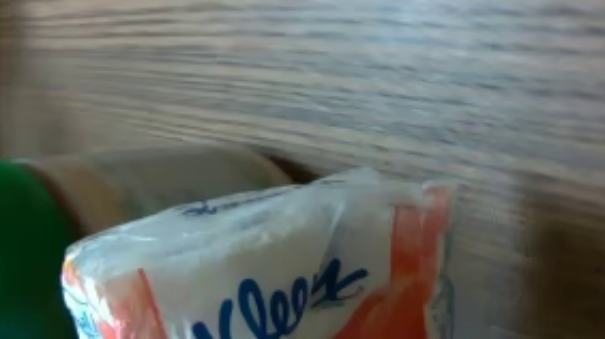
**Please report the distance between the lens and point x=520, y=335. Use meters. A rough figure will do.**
Around 0.13 meters.

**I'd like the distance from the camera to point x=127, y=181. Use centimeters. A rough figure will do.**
Around 13 centimeters.

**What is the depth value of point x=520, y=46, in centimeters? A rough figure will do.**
Around 13 centimeters.

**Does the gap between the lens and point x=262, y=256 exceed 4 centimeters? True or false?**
True.

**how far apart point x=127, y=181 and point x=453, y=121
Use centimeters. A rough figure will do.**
Around 6 centimeters.

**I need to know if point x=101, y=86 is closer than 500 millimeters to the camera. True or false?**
True.

